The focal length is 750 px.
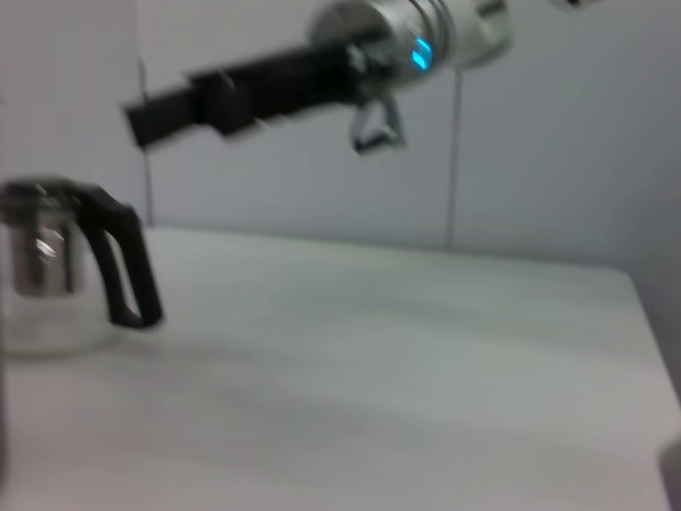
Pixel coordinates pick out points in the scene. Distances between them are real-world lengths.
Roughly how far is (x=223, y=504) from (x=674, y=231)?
643mm

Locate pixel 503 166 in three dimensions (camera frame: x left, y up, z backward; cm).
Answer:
(-18.9, 10.4, -87.7)

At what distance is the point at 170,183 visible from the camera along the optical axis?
3.189 feet

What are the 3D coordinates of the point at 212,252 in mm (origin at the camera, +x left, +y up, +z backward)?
(147, 4, -863)

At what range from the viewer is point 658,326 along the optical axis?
2.844 ft

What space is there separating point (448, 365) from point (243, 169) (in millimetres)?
476

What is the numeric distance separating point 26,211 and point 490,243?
54.7cm

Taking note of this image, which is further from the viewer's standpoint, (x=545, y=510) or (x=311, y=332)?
(x=311, y=332)

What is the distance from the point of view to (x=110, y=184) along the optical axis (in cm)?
93.9

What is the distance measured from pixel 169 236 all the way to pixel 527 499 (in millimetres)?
643

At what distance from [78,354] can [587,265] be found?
0.57 meters

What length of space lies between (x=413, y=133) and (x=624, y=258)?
10.96 inches

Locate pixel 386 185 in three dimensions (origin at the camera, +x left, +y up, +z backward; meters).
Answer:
(-0.057, 0.085, -0.918)

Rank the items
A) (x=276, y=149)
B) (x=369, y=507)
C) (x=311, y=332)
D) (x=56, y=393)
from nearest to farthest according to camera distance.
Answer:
(x=369, y=507), (x=56, y=393), (x=311, y=332), (x=276, y=149)

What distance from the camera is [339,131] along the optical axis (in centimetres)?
91.3

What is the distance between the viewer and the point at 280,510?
0.38m

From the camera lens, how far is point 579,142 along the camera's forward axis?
33.39 inches

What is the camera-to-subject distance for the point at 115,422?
0.46 metres

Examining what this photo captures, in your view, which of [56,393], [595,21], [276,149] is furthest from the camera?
[276,149]

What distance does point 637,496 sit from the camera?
0.40m

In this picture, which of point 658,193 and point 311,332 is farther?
point 658,193

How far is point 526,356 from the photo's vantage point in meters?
0.59

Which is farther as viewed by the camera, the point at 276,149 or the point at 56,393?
the point at 276,149
